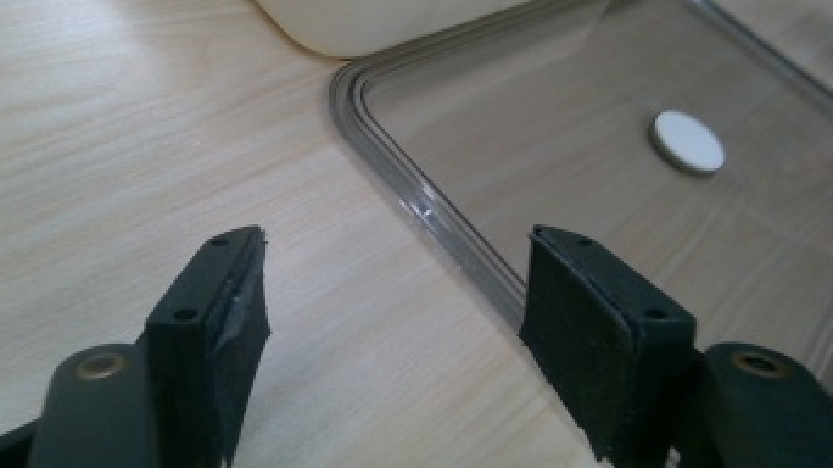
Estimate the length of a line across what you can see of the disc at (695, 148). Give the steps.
Real size ≈ 3.6 cm
Endpoints: (654, 121), (721, 166)
Size in pixels = √((721 - 654)² + (166 - 121)²) = 81 px
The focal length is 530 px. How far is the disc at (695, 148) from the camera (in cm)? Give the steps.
Depth = focal length · real size / size in pixels = 530 · 3.6 / 81 = 23.6 cm
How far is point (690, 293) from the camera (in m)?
0.200
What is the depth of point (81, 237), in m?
0.144
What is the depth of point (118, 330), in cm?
13.4
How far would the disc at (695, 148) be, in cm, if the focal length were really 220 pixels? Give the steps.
Depth = focal length · real size / size in pixels = 220 · 3.6 / 81 = 9.8 cm
